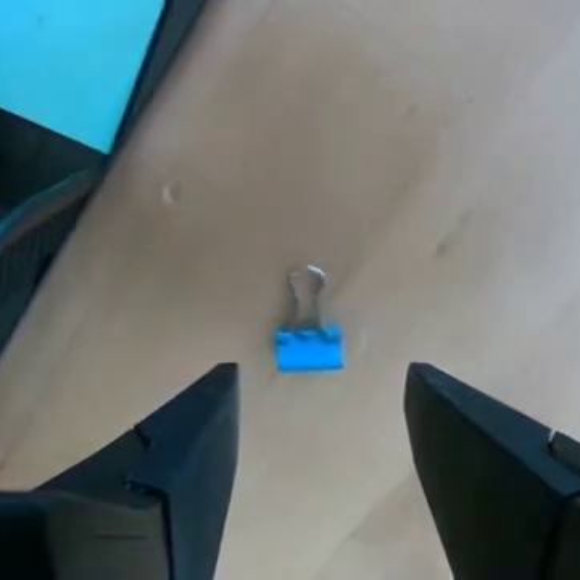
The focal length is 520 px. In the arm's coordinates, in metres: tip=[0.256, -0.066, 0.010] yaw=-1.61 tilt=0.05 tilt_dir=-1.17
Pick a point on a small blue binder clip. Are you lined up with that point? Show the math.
Small blue binder clip: pixel (308, 345)
Where the gripper would land: (298, 347)
Error right in the picture: about 0.003 m
Error up in the picture: about 0.000 m
Picture right, in the arm's axes = (cos(yaw), sin(yaw)) = (cos(-1.61), sin(-1.61)) = (-0.039, -0.999)
Picture up, in the arm's axes = (-sin(yaw), cos(yaw)) = (0.999, -0.039)
Move = error right * picture right + error up * picture up = 0.003 * (-0.039, -0.999) + 0.000 * (0.999, -0.039) = (0.000, -0.003) m
New position = tip + move = (0.256, -0.066) + (0.000, -0.003) = (0.256, -0.069) m
Length of the move = sqrt(0.000^2 + (-0.003)^2) = 0.003 m
Lined up (within 0.02 m)? 0.003 < 0.02, so yes
